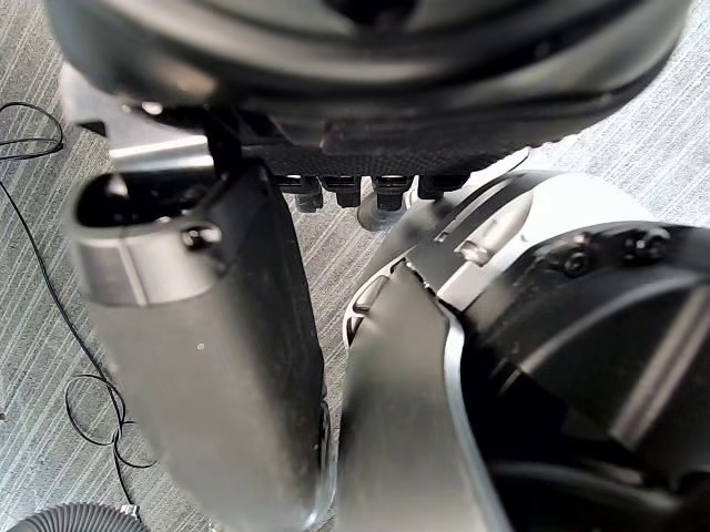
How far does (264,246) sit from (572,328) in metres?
0.07

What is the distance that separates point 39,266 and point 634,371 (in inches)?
41.18

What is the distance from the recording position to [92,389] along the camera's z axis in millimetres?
805

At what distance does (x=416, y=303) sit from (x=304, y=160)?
50 millimetres

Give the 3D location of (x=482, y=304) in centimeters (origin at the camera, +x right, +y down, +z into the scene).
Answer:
(3.3, 0.9, 9.2)

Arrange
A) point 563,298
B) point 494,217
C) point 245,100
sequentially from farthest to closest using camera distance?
point 494,217
point 563,298
point 245,100

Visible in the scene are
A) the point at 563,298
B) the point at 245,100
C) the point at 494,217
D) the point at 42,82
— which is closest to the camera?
the point at 245,100

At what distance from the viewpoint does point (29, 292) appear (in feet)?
2.52

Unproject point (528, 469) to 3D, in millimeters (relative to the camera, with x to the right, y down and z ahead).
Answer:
(32, 39, 66)

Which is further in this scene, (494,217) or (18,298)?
(18,298)

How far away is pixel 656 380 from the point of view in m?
0.06

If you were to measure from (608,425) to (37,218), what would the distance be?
3.374ft

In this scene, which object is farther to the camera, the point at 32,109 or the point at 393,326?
the point at 32,109

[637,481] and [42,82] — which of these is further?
[42,82]

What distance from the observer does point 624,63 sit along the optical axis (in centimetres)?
4.6

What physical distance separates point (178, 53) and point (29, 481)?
136.7cm

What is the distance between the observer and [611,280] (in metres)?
0.07

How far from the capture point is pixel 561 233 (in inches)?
3.80

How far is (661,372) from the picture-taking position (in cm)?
6.4

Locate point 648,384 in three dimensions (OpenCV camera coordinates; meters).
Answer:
(0.055, 0.022, 0.064)

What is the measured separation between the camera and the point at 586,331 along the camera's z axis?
7.1cm

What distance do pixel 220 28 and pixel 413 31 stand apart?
0.89 inches

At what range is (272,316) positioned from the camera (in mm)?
54
